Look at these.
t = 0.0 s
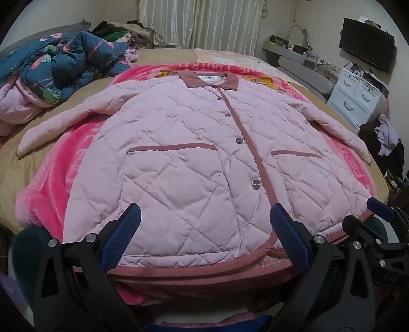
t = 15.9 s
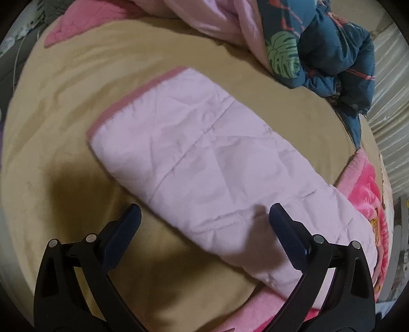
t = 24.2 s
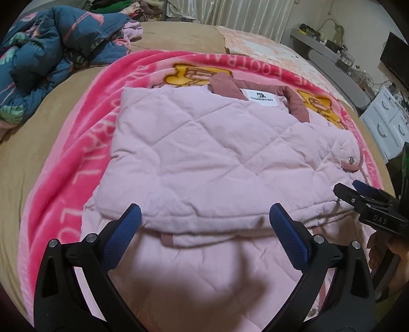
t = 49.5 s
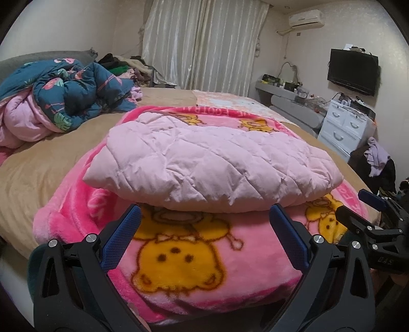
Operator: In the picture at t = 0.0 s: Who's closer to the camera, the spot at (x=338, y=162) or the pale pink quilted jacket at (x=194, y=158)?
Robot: The pale pink quilted jacket at (x=194, y=158).
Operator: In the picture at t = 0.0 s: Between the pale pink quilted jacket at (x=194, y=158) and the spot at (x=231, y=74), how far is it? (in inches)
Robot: 20.0 inches.
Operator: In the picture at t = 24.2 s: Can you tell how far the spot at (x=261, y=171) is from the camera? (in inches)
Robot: 5.8 inches.
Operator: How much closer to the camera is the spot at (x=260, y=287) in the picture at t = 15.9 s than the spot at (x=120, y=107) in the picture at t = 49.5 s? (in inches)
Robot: 26.8 inches.
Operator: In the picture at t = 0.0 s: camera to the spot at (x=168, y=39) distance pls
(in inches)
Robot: 81.2 inches.
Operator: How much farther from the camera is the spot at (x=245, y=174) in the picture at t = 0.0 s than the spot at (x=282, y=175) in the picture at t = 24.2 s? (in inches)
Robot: 3.1 inches.
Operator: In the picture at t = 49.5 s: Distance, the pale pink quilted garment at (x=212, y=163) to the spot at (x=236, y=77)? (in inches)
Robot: 117.8 inches.
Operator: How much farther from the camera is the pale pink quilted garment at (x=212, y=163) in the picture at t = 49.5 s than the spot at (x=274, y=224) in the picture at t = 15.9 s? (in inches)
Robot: 6.2 inches.
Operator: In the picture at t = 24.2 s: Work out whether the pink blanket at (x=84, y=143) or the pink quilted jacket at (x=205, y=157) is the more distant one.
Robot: The pink blanket.
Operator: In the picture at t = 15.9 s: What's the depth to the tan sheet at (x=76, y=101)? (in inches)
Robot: 5.1 inches.
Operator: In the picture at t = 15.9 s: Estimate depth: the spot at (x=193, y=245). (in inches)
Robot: 4.7 inches.
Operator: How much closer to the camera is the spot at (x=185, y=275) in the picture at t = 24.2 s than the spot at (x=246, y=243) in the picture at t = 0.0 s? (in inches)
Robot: 1.8 inches.
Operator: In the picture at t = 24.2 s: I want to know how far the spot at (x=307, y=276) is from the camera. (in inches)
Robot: 1.6 inches.
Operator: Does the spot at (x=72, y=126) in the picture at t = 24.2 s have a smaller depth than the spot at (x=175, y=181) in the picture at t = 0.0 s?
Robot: No.
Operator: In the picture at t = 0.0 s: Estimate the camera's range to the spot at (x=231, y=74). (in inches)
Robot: 22.3 inches.
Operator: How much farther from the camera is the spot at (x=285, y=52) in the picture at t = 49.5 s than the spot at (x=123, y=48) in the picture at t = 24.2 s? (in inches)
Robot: 72.3 inches.
